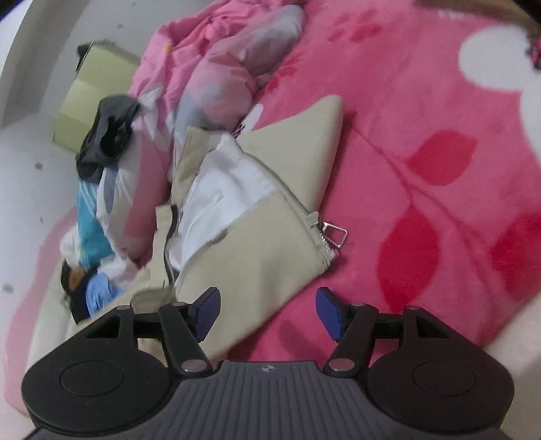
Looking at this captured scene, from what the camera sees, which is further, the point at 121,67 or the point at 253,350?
the point at 121,67

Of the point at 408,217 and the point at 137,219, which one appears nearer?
the point at 408,217

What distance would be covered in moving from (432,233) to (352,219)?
0.208 ft

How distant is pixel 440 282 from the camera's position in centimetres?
10.7

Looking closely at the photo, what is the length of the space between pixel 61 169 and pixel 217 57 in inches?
83.72

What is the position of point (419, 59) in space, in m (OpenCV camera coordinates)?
(0.147, -0.172, 0.172)

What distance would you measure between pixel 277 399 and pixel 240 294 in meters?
0.137

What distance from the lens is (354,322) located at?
80 millimetres

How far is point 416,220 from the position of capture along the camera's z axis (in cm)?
13.2

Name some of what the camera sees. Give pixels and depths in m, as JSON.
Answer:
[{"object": "beige zip jacket", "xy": [256, 250], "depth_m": 0.183}, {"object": "blue cloth", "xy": [98, 290], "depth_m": 0.579}, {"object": "crumpled pink quilt", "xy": [216, 68], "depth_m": 0.440}, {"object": "pink fleece blanket", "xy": [422, 152], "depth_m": 0.144}, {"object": "dark garment", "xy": [104, 135], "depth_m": 0.495}]

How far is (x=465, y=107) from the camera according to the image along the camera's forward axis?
122 millimetres

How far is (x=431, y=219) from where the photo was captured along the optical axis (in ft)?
0.406

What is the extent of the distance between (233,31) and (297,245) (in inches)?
34.14

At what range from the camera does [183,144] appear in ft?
1.761

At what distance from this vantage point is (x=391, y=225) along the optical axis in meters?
0.145

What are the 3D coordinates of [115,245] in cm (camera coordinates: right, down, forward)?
(-45.7, 3.3, 64.7)

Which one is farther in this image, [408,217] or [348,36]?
[348,36]

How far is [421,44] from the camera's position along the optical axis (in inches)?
6.90
